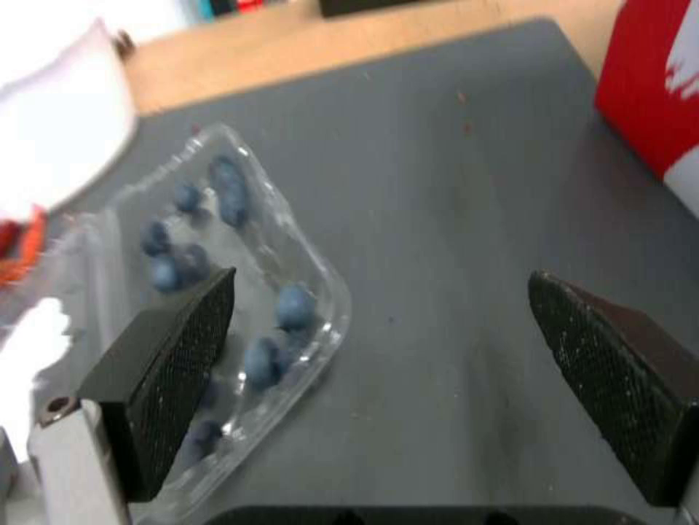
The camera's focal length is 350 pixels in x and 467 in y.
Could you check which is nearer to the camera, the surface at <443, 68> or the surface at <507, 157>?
The surface at <507, 157>.
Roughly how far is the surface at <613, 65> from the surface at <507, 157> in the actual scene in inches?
2.8in.
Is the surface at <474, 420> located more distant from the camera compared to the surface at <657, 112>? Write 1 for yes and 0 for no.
0
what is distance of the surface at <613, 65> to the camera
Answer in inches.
8.5in.
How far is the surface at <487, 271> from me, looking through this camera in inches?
7.7in.
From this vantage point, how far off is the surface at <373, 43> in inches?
15.9in.
